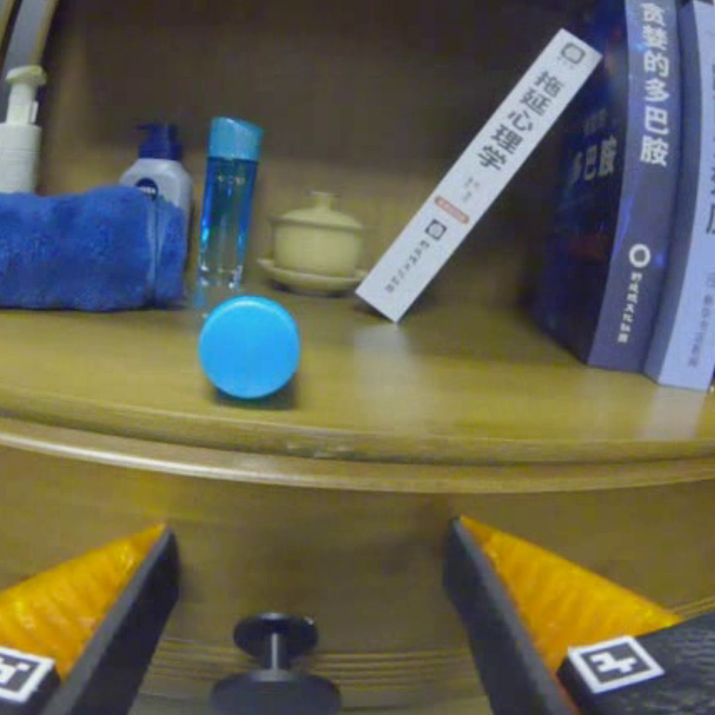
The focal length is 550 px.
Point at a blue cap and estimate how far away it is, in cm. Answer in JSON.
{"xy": [253, 336], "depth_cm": 16.4}
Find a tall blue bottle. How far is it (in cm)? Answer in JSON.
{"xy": [229, 152], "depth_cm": 37.5}
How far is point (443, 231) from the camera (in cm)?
31.8
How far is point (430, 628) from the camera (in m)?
0.15
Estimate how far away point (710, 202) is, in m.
0.22
